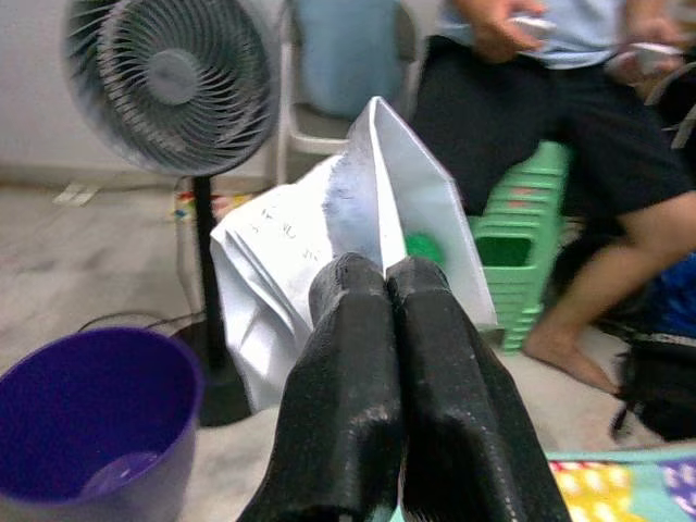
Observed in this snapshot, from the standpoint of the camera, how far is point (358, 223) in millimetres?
125

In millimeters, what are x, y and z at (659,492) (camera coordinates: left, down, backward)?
(-348, 263, -484)

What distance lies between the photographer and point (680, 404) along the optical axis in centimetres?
98.1

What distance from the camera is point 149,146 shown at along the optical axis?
59.0 cm

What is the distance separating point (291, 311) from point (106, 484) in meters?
0.883

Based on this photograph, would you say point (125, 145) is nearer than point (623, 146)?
Yes

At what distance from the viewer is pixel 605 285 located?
100.3 centimetres

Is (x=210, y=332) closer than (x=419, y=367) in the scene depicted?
No

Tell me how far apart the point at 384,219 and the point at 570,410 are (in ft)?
3.717

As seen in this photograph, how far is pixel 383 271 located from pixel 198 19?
54.8cm

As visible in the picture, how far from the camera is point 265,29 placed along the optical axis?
0.536m

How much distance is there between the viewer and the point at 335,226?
13.0cm

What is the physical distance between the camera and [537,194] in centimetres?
93.1

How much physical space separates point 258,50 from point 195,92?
0.096 metres

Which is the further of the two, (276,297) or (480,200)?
(480,200)

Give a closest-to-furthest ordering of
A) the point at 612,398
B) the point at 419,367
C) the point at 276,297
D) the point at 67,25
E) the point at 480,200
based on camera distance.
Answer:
the point at 419,367 < the point at 276,297 < the point at 67,25 < the point at 480,200 < the point at 612,398

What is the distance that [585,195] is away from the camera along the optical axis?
0.925 m

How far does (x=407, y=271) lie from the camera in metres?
0.089

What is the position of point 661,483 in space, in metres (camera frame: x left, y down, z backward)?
(-0.357, 0.259, -0.494)

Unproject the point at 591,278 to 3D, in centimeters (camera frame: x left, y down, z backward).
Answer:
(-57.5, 5.5, -102.6)

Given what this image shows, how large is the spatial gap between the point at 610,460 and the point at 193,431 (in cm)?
54.1

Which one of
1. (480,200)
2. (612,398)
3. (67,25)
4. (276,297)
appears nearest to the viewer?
(276,297)

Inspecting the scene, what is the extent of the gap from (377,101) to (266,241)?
0.223 feet
